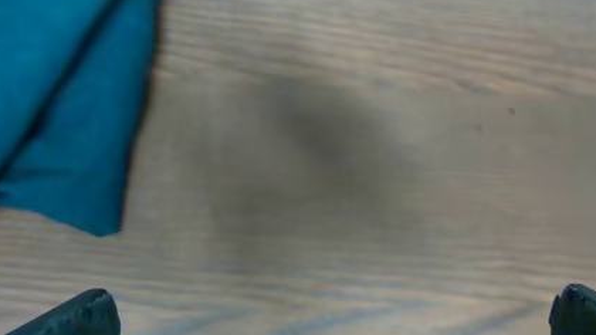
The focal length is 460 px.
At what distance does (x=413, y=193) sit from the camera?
36.0 centimetres

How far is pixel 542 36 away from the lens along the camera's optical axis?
422 millimetres

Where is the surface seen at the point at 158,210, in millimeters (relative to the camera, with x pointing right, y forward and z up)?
(-100, 345, -31)

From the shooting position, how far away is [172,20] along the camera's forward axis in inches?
15.94

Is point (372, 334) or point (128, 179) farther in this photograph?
point (128, 179)

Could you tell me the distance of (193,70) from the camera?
1.273ft

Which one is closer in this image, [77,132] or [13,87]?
[13,87]

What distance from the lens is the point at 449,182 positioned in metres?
0.365

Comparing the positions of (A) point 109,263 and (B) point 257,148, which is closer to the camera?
(A) point 109,263

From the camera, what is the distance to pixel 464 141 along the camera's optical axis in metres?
0.378

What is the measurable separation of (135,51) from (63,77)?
5.3 cm

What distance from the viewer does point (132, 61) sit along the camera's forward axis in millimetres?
341

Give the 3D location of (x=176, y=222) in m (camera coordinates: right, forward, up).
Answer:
(-0.087, 0.343, -0.039)

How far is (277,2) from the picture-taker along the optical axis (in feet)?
1.374

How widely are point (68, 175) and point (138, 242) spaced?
65mm

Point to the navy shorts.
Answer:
[2, 48]

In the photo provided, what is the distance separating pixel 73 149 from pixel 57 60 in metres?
0.058

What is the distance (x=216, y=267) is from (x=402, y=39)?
0.254 m
